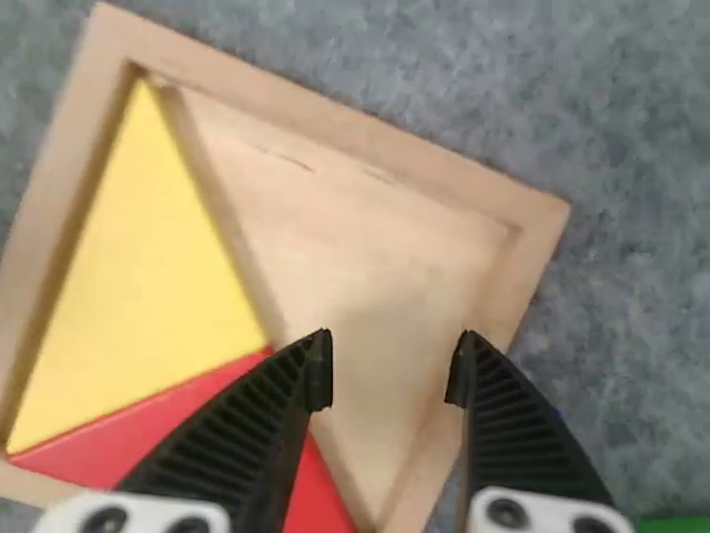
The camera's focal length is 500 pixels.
> Tell me how far into the scene the surface at (602, 292) sits, measured from the camera. (Unit: centimeters) Use a full sentence.
The surface at (602, 292) lies at roughly 14.9 cm from the camera.
> Tell me how far into the scene the surface at (638, 495) sits, measured from the camera. (Unit: centimeters) Use a full sentence.
The surface at (638, 495) lies at roughly 16.2 cm from the camera.
> Tell me how far into the scene the surface at (100, 37) sits, measured from the camera. (Unit: centimeters) Use a full sentence.
The surface at (100, 37) lies at roughly 12.7 cm from the camera.
> Tell me how far into the scene the surface at (172, 188) sits, measured from the camera. (Unit: centimeters) Use a full sentence.
The surface at (172, 188) lies at roughly 13.6 cm from the camera.
> Tell me how far into the scene the surface at (580, 59) sits, measured from the camera. (Unit: centimeters) Use a full sentence.
The surface at (580, 59) lies at roughly 13.8 cm from the camera.
> Tell me how far into the scene the surface at (211, 104) sits, measured from the camera. (Unit: centimeters) Use a full sentence.
The surface at (211, 104) lies at roughly 13.5 cm from the camera.
> What's the camera depth reading for the surface at (95, 269)? (Unit: centimeters) Use a full sentence.
Looking through the camera, the surface at (95, 269) is about 13.8 cm away.
> So how far is the surface at (211, 104) from the surface at (638, 495)? (Unit: centimeters) Use a full sentence.
A straight line from the surface at (211, 104) to the surface at (638, 495) would be 17.7 cm long.
